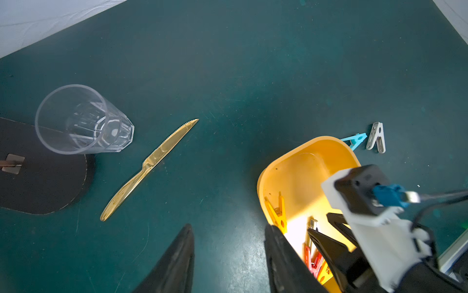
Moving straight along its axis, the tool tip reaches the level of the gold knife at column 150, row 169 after 17 cm.
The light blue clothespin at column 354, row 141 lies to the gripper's right.
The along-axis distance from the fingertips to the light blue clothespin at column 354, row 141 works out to 22 cm.
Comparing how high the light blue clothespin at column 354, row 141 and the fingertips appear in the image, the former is higher.
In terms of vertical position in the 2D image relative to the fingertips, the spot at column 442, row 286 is further down.
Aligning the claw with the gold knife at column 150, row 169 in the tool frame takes 14 cm left and 8 cm down.
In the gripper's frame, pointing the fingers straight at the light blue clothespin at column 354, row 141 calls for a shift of 24 cm right and 5 cm down.
